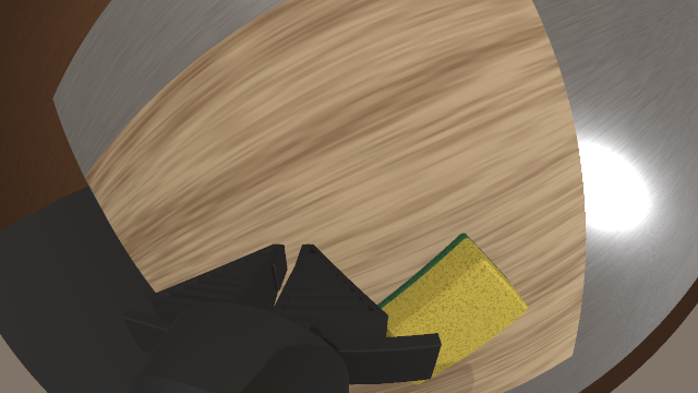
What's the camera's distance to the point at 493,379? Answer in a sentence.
The z-distance from the camera to the point at 493,379 is 8.7 inches.
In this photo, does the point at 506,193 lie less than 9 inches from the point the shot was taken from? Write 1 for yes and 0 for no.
1
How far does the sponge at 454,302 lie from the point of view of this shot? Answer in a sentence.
The image puts the sponge at 454,302 at a depth of 5.4 inches.
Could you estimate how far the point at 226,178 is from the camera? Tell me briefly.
The depth of the point at 226,178 is 6.1 inches.
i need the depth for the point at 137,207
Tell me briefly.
The point at 137,207 is at a depth of 6.5 inches.
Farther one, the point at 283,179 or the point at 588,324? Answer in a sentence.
Of the point at 283,179 and the point at 588,324, the camera is farther from the point at 588,324.
